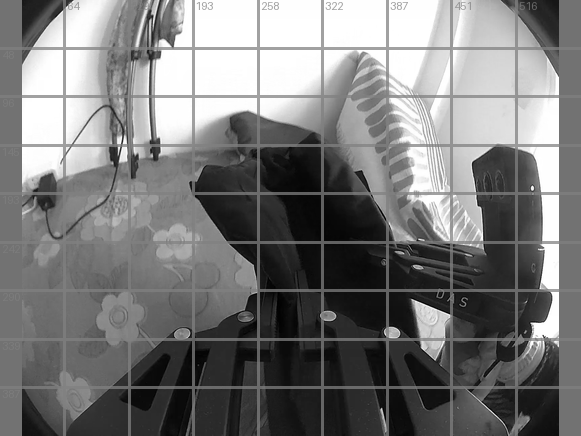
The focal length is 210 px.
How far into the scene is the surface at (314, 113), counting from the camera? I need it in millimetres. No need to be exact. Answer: 545
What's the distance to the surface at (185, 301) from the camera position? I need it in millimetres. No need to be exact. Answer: 186
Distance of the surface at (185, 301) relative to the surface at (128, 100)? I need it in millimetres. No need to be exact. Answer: 334
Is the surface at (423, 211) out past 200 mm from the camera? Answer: yes
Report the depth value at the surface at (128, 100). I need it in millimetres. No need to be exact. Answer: 229
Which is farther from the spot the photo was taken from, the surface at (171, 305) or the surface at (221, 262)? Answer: surface at (221, 262)
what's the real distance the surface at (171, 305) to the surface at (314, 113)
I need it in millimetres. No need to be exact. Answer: 580
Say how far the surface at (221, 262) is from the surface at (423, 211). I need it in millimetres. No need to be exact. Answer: 464
